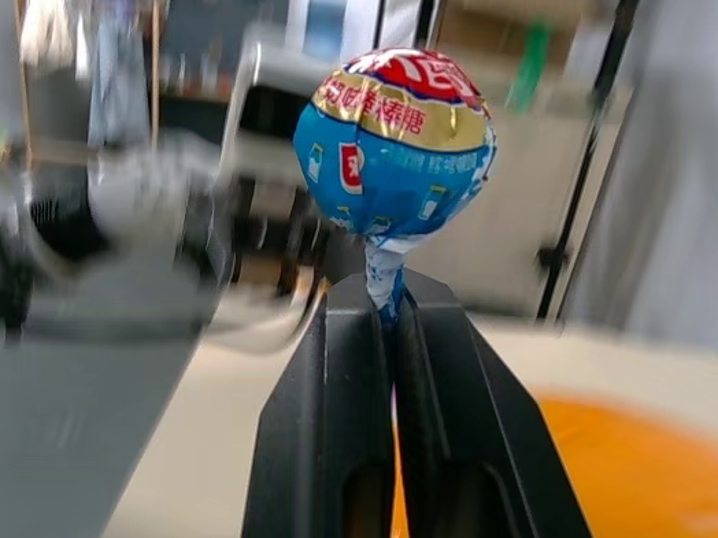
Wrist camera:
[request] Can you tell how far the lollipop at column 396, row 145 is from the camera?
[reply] 7.7 cm.
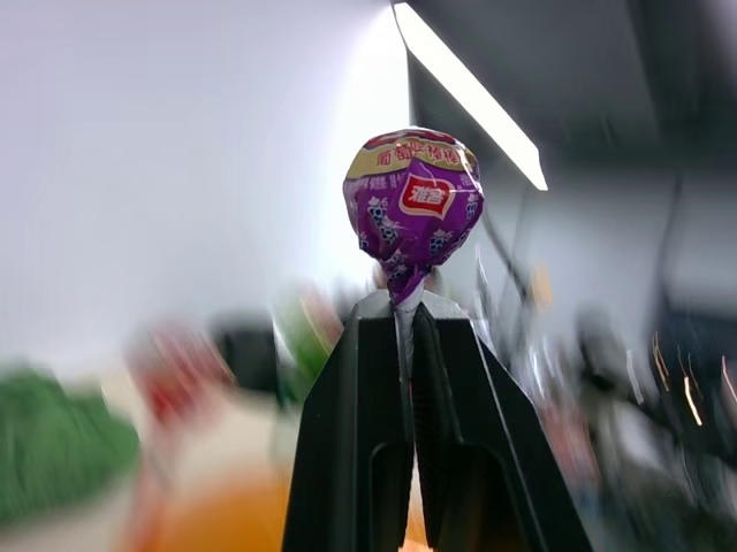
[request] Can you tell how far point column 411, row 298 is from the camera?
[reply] 8.7 cm.
